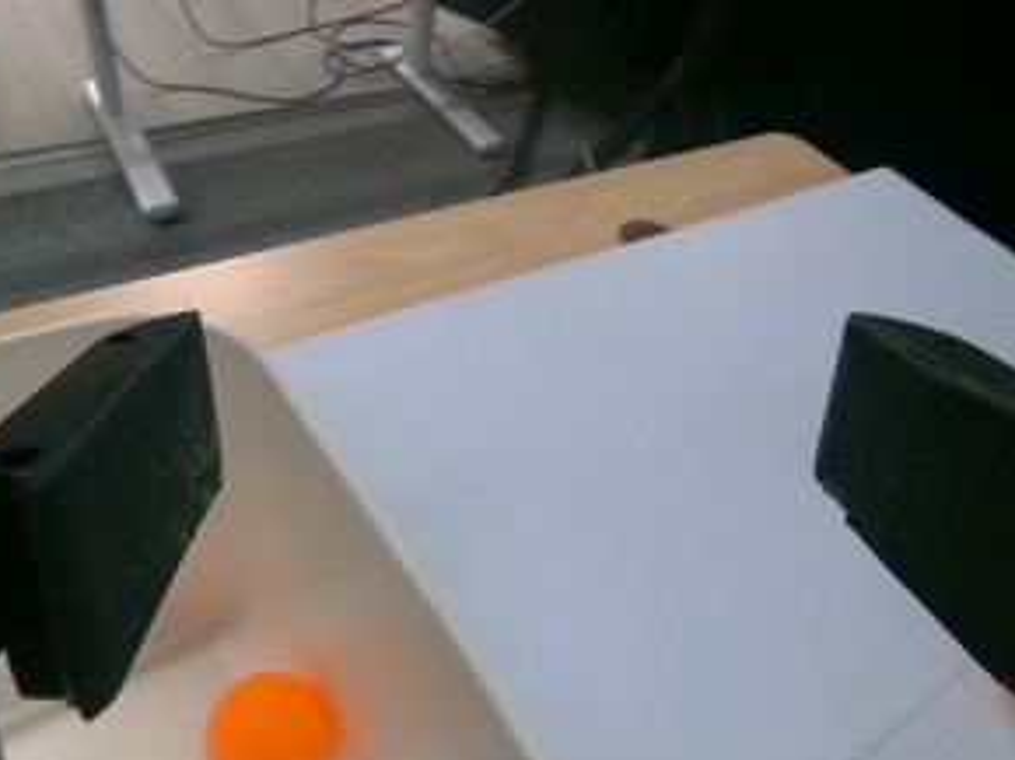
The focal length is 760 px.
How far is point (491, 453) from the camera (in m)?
0.369
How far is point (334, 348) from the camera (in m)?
0.402
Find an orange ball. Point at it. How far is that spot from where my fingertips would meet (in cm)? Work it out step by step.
Where the fingertips would meet: at (505, 388), depth ≈ 10.8 cm
Orange ball: at (274, 737), depth ≈ 25.1 cm
Forward = object depth - fingertip depth = 25.1 - 10.8 = 14.3 cm
Right of the fingertips ≈ -7.0 cm
Down from the fingertips ≈ 10.9 cm
Straight-line distance = √(forward² + right² + down²) = √(14.3² + (-7.0)² + 10.9²) = 19.3 cm
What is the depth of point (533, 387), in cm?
40.3
